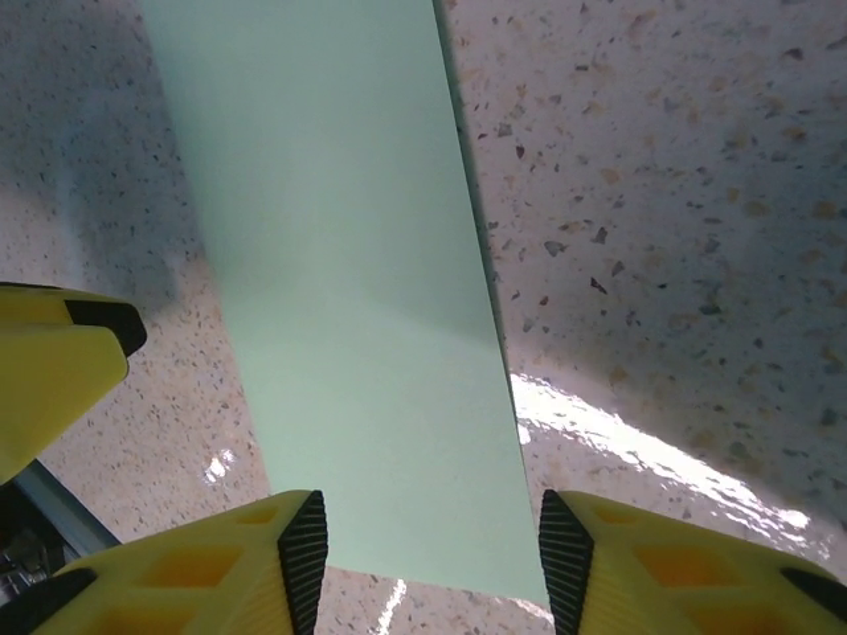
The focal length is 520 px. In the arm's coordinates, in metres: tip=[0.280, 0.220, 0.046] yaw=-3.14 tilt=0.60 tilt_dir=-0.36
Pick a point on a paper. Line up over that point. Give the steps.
Paper: at (312, 113)
Spot straight below the gripper: (520, 431)
Error right in the picture ~ -0.061 m
Error up in the picture ~ 0.076 m
Picture right, in the arm's axes = (cos(yaw), sin(yaw)) = (cos(-3.14), sin(-3.14)) = (-1.000, -0.002)
Picture up, in the arm's axes = (-sin(yaw), cos(yaw)) = (0.002, -1.000)
Move = error right * picture right + error up * picture up = -0.061 * (-1.000, -0.002) + 0.076 * (0.002, -1.000) = (0.061, -0.076) m
Target = tip + move = (0.280, 0.220) + (0.061, -0.076) = (0.341, 0.144) m
Length of the move = sqrt(0.061**2 + (-0.076)**2) = 0.097 m
Lined up before the move (within 0.02 m)? 0.097 >= 0.02, so no
